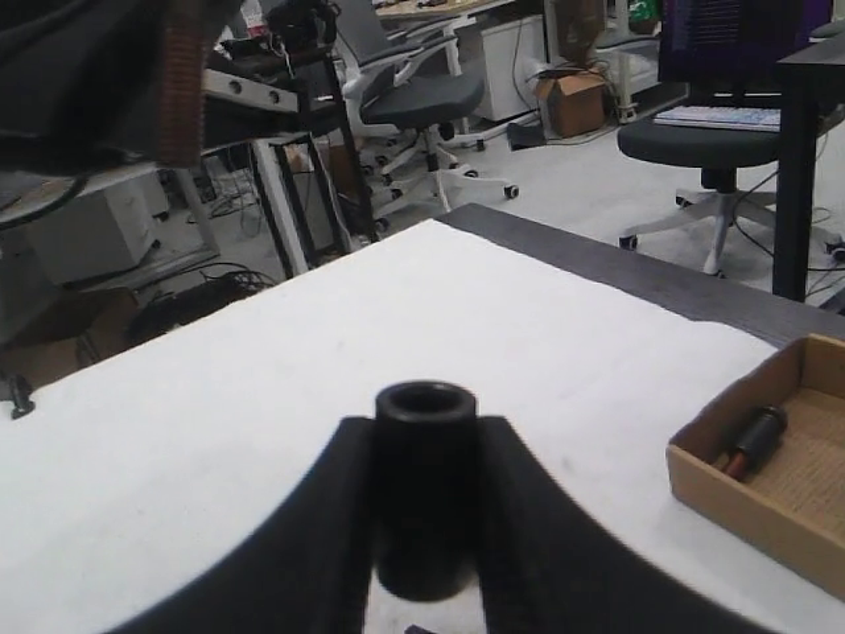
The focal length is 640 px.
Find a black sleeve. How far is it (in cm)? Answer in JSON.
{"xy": [425, 528], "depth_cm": 10.6}
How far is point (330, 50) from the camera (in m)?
2.117
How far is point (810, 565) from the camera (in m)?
0.334
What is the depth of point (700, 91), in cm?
209.8
